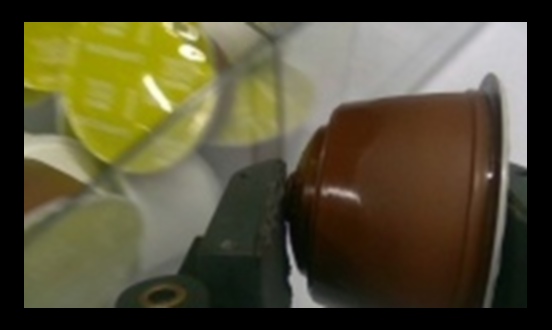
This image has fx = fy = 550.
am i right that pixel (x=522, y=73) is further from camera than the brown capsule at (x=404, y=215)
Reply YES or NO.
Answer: YES
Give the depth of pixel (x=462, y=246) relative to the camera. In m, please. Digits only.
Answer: 0.079
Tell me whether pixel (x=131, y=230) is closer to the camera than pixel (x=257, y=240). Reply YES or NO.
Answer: NO
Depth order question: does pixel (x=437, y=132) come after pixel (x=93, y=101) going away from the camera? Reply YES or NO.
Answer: NO
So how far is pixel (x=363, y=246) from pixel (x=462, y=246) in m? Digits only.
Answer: 0.015
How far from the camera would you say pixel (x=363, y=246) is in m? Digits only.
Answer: 0.086
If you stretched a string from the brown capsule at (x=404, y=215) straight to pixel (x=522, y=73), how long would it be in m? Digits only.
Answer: 0.211
